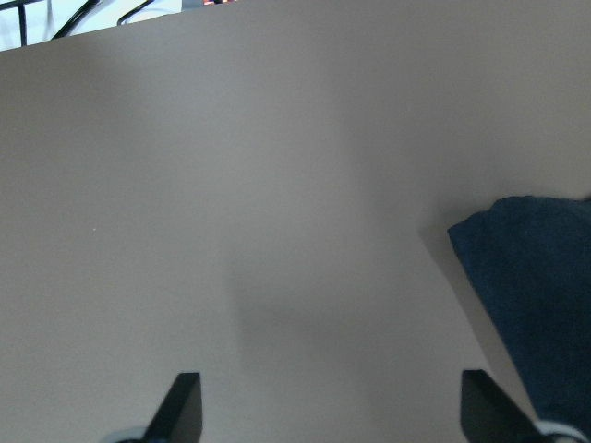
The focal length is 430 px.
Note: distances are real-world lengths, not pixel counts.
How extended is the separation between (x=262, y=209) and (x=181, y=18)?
142 millimetres

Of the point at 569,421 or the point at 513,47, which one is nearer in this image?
the point at 569,421

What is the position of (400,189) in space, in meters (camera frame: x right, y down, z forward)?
(0.061, -0.020, 0.250)

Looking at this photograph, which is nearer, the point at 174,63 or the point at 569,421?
the point at 569,421

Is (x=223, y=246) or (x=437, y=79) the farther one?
(x=437, y=79)

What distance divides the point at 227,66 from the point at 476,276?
194 millimetres

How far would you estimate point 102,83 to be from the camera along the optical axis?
0.27m

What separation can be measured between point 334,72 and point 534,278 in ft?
0.54

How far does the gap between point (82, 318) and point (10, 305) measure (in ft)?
0.14

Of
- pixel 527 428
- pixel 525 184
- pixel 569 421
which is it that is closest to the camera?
pixel 527 428

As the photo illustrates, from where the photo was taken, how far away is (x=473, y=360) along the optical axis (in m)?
0.23

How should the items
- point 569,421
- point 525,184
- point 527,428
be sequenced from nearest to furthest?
point 527,428
point 569,421
point 525,184

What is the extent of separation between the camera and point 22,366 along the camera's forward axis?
0.23m

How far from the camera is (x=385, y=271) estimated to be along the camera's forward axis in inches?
9.37

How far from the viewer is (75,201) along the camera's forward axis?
0.25m

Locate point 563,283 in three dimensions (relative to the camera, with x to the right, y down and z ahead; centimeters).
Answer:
(14.0, 3.1, 22.4)

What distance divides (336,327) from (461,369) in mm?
69

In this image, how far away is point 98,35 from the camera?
27.8cm

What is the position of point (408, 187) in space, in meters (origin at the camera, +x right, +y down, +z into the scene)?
(0.066, -0.021, 0.250)

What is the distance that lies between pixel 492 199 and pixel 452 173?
27mm

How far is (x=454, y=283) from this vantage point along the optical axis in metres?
0.24

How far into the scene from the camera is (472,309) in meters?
0.23

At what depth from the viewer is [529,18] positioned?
277 mm
